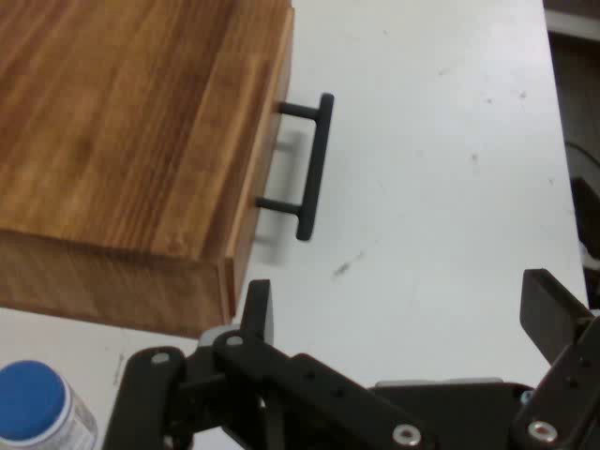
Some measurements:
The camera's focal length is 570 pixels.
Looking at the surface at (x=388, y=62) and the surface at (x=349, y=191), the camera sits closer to the surface at (x=349, y=191).
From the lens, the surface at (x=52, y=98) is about forty-two centimetres away.
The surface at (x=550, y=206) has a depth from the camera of fifty-seven centimetres.
